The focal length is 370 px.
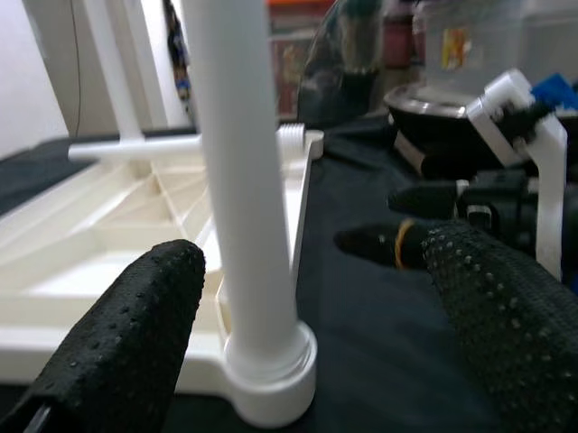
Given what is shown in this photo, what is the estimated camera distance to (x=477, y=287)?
0.076m

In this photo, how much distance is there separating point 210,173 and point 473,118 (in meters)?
0.138

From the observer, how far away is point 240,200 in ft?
0.548

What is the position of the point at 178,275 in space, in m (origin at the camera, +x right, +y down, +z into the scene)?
(-0.026, 0.013, 0.082)

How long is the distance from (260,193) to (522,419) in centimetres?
12.6

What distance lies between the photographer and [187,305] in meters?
0.084

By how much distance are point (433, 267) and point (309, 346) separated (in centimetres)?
12.9

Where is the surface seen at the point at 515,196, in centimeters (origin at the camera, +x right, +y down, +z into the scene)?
(12.7, -1.2, 20.9)

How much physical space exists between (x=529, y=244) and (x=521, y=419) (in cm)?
16.5

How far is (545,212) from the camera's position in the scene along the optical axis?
0.614ft

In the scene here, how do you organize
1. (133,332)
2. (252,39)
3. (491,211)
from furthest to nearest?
1. (491,211)
2. (252,39)
3. (133,332)

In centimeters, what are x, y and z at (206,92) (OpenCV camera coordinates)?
(-3.7, -5.4, 15.7)

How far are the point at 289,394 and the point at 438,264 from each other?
5.21 inches

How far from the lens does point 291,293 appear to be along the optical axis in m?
0.196

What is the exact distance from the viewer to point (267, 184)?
169mm

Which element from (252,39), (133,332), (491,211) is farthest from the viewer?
(491,211)

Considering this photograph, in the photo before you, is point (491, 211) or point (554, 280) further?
point (491, 211)

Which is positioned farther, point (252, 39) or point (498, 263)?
point (252, 39)

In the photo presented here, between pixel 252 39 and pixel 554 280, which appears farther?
pixel 252 39

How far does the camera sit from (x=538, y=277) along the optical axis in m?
0.069

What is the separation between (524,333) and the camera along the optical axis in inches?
2.49

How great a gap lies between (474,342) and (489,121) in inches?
5.78

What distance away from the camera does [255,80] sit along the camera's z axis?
0.156 meters
